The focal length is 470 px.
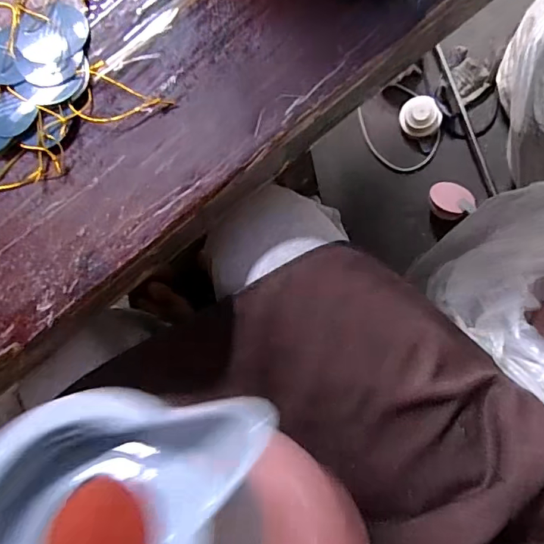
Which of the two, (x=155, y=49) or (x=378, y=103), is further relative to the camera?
(x=378, y=103)

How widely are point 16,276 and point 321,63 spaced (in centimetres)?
26.4

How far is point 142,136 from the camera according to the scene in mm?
331

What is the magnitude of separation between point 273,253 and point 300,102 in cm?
11.1

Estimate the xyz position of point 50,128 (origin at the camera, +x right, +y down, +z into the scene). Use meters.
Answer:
(-0.158, -0.102, 0.333)

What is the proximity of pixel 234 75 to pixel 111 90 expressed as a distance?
0.295 ft

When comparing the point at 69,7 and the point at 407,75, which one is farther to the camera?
the point at 407,75

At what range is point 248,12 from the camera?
1.064 ft

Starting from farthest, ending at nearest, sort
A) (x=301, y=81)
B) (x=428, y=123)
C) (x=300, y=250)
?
(x=428, y=123) → (x=300, y=250) → (x=301, y=81)

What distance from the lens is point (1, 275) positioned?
343mm

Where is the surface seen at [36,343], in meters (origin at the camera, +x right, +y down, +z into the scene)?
(-0.173, 0.053, 0.343)

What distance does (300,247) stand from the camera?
0.360 meters

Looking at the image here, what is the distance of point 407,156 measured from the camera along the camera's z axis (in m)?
0.989

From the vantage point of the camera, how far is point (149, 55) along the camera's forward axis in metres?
0.335

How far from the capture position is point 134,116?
0.332 meters

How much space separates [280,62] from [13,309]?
25.7 cm

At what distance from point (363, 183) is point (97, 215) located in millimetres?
761

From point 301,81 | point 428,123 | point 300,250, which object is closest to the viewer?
point 301,81

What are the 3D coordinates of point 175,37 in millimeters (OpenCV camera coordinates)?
(-69, -166, 333)

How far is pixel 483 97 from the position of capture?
963 mm

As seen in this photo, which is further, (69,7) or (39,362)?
(39,362)

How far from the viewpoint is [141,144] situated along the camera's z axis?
1.083ft

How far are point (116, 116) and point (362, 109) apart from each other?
2.450 feet
